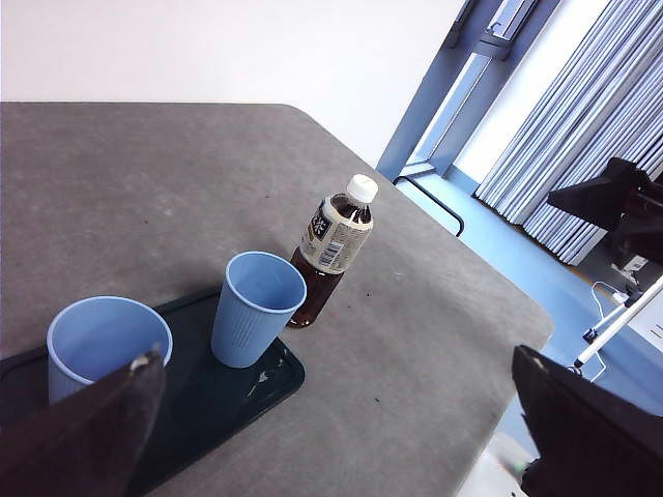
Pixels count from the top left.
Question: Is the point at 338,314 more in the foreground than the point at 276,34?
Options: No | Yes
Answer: Yes

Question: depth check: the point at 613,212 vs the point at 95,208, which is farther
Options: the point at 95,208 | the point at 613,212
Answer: the point at 95,208

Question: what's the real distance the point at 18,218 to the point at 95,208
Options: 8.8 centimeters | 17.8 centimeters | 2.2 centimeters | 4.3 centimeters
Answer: 8.8 centimeters

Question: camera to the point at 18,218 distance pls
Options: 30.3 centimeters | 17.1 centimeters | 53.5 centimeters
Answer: 53.5 centimeters

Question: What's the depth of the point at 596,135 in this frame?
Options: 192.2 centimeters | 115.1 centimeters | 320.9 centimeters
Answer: 320.9 centimeters

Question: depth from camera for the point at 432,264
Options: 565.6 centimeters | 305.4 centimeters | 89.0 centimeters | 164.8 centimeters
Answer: 89.0 centimeters

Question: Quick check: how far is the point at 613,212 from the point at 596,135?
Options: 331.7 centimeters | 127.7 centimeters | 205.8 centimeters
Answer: 331.7 centimeters

